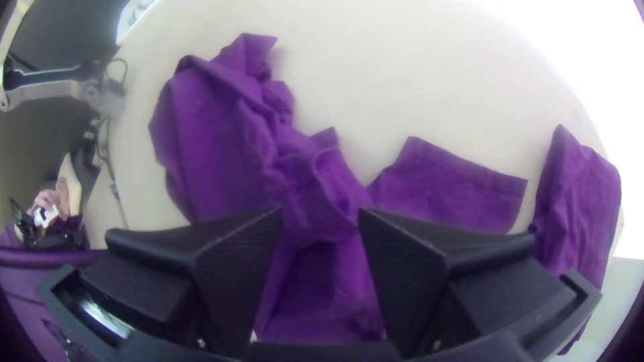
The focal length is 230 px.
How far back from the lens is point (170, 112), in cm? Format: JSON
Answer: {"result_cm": 19.3}
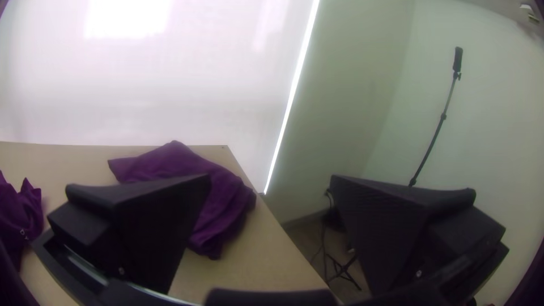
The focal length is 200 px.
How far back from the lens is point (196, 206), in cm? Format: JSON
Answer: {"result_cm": 8.5}
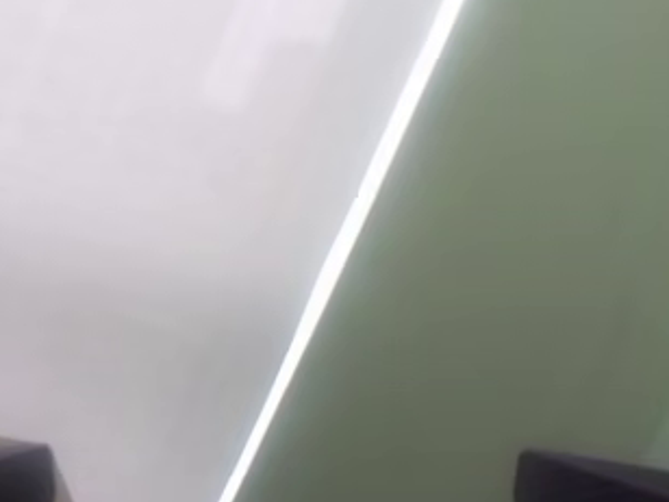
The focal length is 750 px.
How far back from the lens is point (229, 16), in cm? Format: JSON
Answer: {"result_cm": 70.9}
